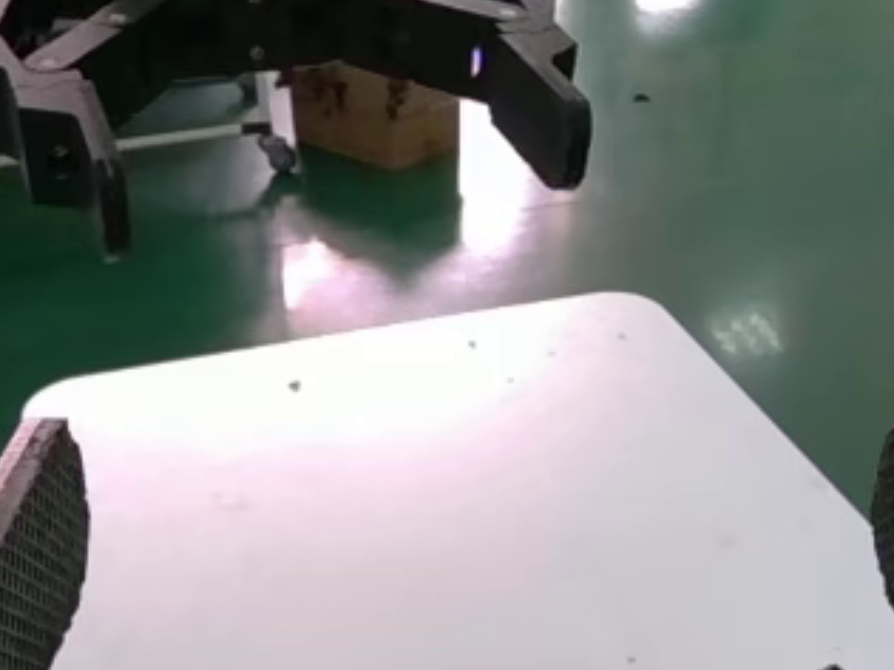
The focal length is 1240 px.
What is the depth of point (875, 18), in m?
4.150
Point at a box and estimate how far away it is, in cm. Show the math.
Pixel: (381, 120)
Edge pixels: (293, 98), (457, 142)
Size in pixels = sqrt((457 - 293)^2 + (142 - 98)^2) = 170 px
Real size ≈ 45.4 cm
Depth = focal length * real size / size in pixels = 1240 * 45.4 / 170 = 331.2 cm
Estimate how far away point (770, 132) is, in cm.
332.9
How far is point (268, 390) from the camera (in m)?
1.023
